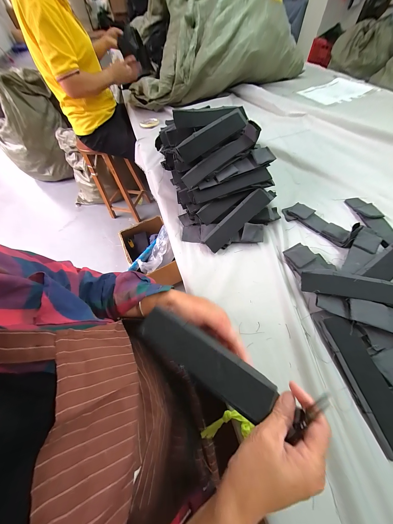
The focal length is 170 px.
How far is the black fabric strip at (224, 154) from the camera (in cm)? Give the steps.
Endpoints: (184, 184), (256, 131)
Physical span ≈ 20.8 cm
Apparent span = √((256 - 184)² + (184 - 131)²) = 89 px
Depth = focal length · physical span / apparent span = 170 · 20.8 / 89 = 39.7 cm
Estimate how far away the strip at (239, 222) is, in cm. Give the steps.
Endpoints: (210, 249), (270, 190)
Physical span ≈ 20.4 cm
Apparent span = √((270 - 210)² + (249 - 190)²) = 84 px
Depth = focal length · physical span / apparent span = 170 · 20.4 / 84 = 41.3 cm
